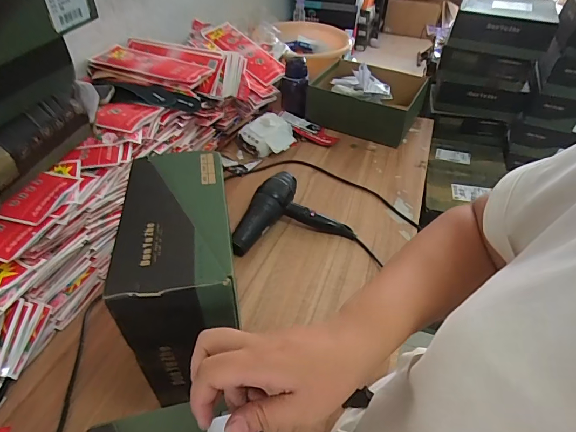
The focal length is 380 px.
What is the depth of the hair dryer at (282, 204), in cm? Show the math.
Endpoints: (232, 251), (355, 234)
Physical span ≈ 29.1 cm
Apparent span = √((355 - 232)² + (251 - 234)²) = 124 px
Depth = focal length × physical span / apparent span = 380 × 29.1 / 124 = 89.2 cm
